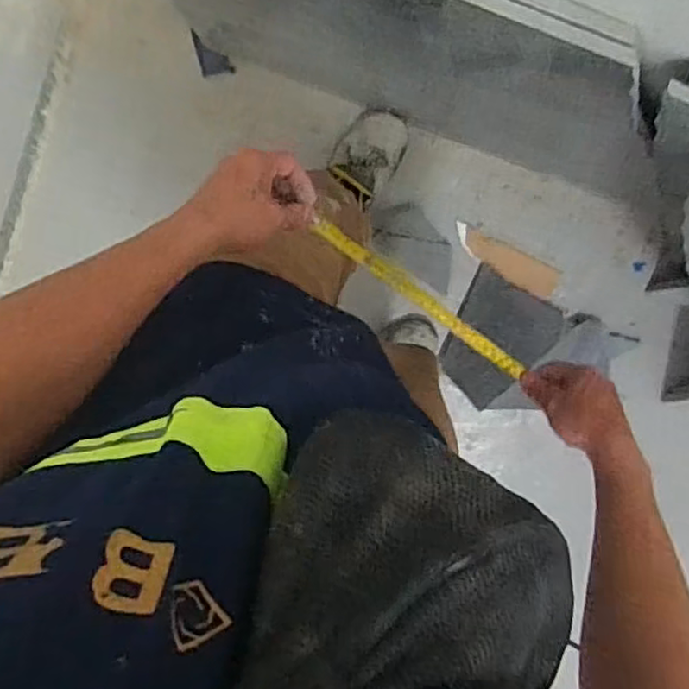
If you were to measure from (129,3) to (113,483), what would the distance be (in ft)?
3.93

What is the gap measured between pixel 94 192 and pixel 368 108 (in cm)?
55.9

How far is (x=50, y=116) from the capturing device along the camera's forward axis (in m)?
1.31

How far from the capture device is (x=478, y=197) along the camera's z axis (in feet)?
4.16

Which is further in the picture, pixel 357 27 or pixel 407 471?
pixel 357 27

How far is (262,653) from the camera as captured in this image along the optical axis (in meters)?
0.23

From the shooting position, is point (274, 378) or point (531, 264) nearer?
point (274, 378)

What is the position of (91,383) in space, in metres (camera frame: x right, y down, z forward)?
(-0.160, 0.024, 0.447)

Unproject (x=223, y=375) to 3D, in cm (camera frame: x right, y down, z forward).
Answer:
(-6.9, 1.7, 40.1)

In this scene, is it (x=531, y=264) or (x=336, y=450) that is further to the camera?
(x=531, y=264)

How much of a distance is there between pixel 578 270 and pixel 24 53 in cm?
126.0

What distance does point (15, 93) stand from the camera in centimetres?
150.8

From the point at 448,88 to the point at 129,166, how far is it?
634 millimetres

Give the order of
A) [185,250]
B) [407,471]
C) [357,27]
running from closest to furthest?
[407,471]
[185,250]
[357,27]

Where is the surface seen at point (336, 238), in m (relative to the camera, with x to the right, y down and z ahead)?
(-0.006, -0.097, 0.611)

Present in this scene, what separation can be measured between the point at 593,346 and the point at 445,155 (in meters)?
0.46

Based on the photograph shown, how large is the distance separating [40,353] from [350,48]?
97.3cm

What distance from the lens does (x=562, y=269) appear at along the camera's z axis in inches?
51.36

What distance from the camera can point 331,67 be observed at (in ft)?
3.98

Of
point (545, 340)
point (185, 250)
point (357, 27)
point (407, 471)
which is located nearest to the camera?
point (407, 471)

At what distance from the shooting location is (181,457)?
0.988 feet

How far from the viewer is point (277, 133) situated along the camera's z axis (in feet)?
4.22

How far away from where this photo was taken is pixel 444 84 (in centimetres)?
118.7
